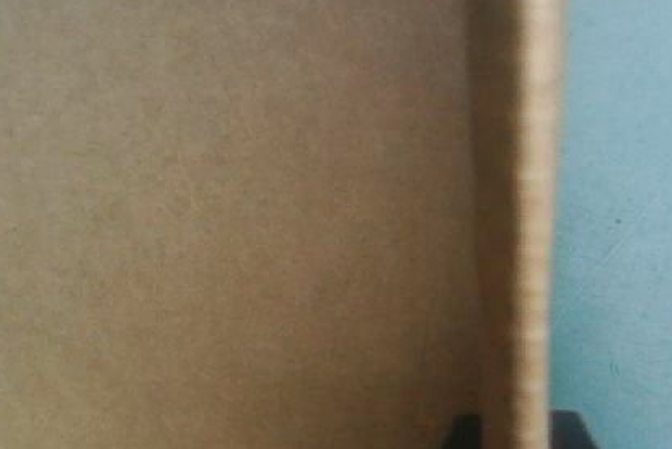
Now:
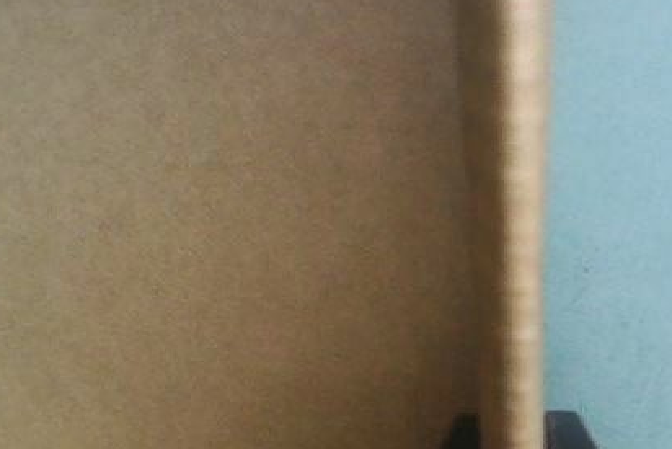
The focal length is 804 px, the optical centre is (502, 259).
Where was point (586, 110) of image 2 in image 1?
[619, 50]
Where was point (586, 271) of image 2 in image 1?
[618, 223]
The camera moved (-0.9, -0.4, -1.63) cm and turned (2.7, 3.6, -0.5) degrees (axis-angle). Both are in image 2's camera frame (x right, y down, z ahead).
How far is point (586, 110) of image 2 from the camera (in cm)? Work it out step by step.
Same point in image 1: (619, 50)
Lens distortion: small
Without the rotation = (619, 50) rotated by (-2.7, -3.6, 0.5) degrees = (568, 92)
Parallax in x = 568 − 586 = -18 px
Pixels from centre = 568 − 502 = 66 px
Depth = (focal length × move right − pixels from centre × move ahead) ÷ parallax = (804 × (-0.9) − 66 × (-1.63)) ÷ (-18) = (-723.6 − (-107.58)) ÷ (-18) = -616.02 ÷ (-18) = 34.2 cm
